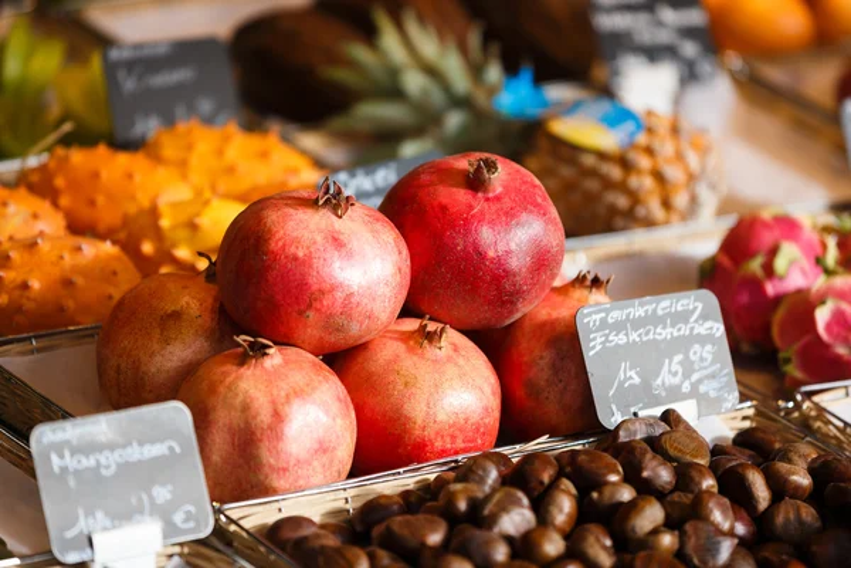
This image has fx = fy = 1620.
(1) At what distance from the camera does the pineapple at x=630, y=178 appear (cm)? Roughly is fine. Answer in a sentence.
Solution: From the viewpoint of this photo, the pineapple at x=630, y=178 is 116 cm away.
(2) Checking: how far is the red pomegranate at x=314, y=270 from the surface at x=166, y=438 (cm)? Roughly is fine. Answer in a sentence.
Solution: The distance of the red pomegranate at x=314, y=270 from the surface at x=166, y=438 is about 10 cm.
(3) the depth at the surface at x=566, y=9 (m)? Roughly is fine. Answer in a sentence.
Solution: Along the camera's viewing axis, the surface at x=566, y=9 is 1.47 m out.
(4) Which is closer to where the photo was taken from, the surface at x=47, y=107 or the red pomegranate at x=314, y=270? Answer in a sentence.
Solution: From the camera's viewpoint, the closer of the surface at x=47, y=107 and the red pomegranate at x=314, y=270 is the red pomegranate at x=314, y=270.
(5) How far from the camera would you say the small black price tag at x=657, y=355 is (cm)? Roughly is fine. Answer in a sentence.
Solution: The estimated depth of the small black price tag at x=657, y=355 from the camera is 83 cm.
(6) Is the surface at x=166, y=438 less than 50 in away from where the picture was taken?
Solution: yes
